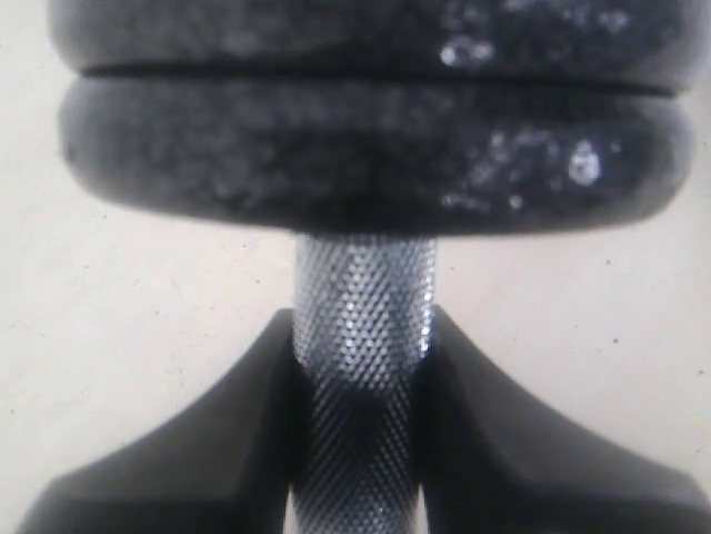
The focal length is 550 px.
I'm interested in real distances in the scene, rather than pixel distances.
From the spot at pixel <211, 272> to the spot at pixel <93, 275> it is 5.6 cm.
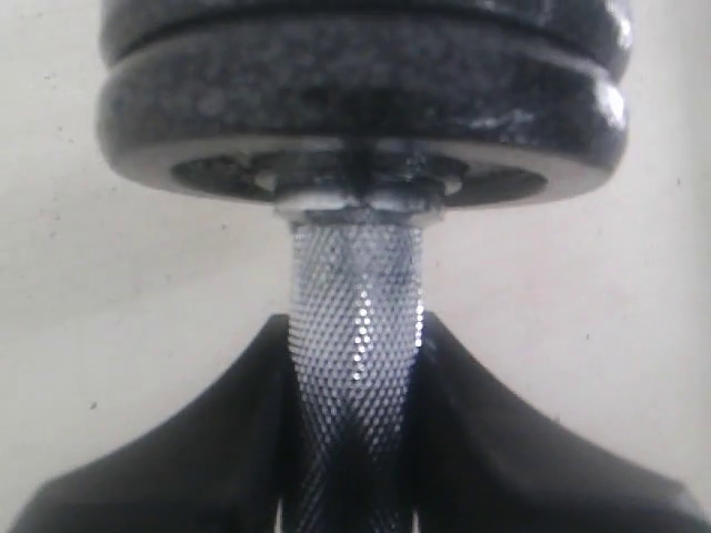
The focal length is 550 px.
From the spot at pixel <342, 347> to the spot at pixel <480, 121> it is 4.6 cm.
